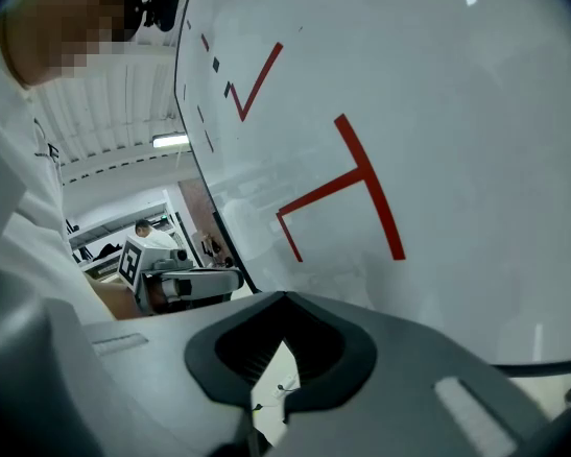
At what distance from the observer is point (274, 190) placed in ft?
0.680

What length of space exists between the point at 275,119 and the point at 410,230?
0.167 meters

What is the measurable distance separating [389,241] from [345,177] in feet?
0.210

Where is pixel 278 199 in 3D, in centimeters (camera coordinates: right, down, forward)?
(-1.0, -3.9, 21.0)

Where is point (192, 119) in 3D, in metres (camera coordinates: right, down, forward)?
(-0.289, -0.328, 0.376)

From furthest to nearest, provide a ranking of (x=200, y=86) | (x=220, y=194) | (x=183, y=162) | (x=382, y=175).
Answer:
(x=183, y=162)
(x=220, y=194)
(x=200, y=86)
(x=382, y=175)

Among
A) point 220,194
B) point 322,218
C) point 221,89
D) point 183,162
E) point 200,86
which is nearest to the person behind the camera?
point 322,218

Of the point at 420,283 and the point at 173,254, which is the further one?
the point at 173,254

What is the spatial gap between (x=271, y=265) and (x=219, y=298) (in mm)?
140

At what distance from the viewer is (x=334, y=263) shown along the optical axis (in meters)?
0.178

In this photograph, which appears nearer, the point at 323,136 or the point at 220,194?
the point at 323,136

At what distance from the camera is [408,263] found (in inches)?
4.26

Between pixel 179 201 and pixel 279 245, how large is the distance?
19.935 ft

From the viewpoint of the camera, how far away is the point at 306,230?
191 millimetres

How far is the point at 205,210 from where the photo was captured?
5.068 meters

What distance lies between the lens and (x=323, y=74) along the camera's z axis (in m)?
0.088

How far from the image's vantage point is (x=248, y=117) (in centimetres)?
17.7

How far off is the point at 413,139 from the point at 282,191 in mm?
148

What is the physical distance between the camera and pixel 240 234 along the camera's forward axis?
41.4 cm

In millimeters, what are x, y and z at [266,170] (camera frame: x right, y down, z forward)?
(-25, -77, 200)

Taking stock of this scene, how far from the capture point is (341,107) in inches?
3.68

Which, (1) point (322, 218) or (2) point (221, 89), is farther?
(2) point (221, 89)

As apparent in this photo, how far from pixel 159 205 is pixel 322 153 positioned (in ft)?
8.875
